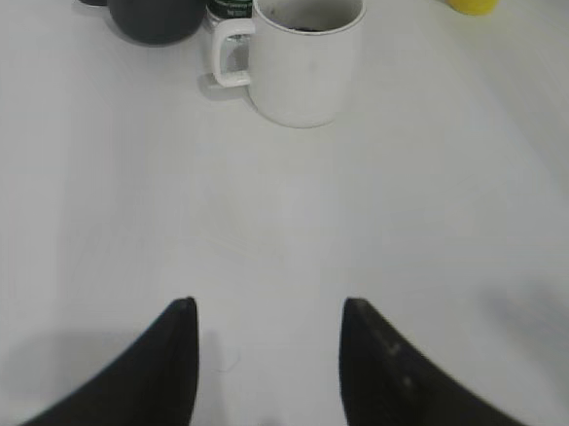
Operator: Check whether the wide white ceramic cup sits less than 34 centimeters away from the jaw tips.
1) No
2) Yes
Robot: 2) Yes
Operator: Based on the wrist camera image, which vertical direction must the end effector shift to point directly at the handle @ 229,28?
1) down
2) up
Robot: 2) up
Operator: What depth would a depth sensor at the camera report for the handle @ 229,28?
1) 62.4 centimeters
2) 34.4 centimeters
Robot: 2) 34.4 centimeters
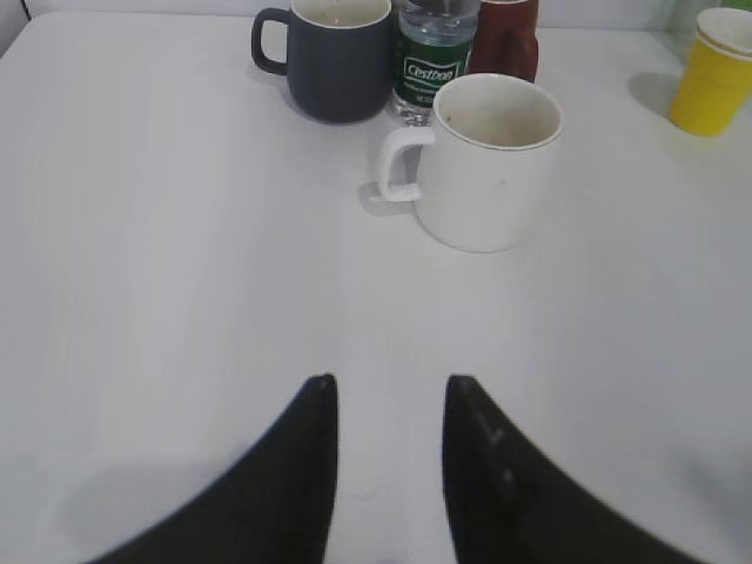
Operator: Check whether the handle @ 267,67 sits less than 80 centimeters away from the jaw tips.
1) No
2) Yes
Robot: 2) Yes
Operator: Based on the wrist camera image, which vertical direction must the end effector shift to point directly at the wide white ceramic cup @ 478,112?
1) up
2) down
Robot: 1) up
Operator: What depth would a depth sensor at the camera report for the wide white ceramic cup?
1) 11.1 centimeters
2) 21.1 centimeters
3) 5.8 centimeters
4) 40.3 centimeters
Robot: 4) 40.3 centimeters
